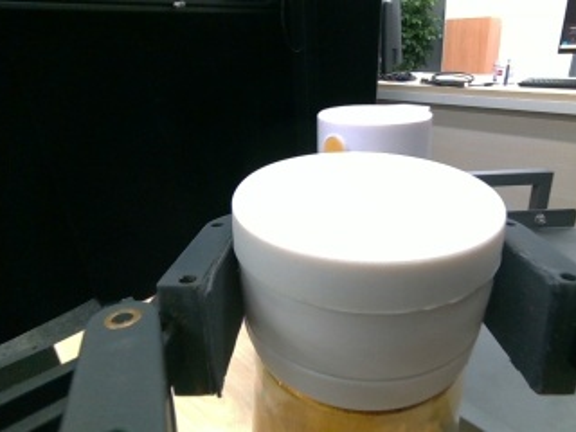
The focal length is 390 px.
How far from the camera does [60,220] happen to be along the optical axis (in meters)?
1.233

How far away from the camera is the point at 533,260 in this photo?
7.4 cm

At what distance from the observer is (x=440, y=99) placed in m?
1.536

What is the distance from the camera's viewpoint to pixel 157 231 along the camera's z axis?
56.75 inches

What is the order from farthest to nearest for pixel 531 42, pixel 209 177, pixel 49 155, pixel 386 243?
pixel 531 42 > pixel 209 177 > pixel 49 155 > pixel 386 243

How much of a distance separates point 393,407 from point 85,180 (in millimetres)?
1332

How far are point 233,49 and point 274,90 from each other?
233 mm

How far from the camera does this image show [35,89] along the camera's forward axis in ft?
3.636

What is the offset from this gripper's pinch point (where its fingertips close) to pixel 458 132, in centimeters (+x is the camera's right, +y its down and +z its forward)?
(67.5, -34.9, 143.2)

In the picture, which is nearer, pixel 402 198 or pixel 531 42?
pixel 402 198

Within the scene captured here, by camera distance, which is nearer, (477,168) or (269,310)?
(269,310)

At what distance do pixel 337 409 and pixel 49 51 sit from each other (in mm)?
1307

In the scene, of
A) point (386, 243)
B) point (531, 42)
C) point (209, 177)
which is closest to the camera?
point (386, 243)

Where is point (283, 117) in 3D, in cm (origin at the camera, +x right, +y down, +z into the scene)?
(-1.5, -41.2, 166.0)

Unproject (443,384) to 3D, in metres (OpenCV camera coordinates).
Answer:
(0.033, 0.036, 0.080)

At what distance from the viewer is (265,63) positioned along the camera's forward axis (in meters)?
1.550

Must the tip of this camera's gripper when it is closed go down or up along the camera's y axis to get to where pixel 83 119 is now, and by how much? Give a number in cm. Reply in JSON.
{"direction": "up", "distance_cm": 28.7}

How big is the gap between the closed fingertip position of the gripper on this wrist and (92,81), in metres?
1.286

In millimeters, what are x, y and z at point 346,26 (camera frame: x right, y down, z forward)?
(215, -692, 1413)

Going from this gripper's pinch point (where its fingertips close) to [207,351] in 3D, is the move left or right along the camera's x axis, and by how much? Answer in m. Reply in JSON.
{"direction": "left", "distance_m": 0.034}

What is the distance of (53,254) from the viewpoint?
1.251 meters

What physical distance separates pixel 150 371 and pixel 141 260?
4.827ft

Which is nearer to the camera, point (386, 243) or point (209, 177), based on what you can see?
point (386, 243)

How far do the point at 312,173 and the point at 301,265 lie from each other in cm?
4.1

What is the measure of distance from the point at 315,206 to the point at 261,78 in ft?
5.162

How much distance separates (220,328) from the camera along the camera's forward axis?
8.1cm

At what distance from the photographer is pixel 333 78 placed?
149.4 centimetres
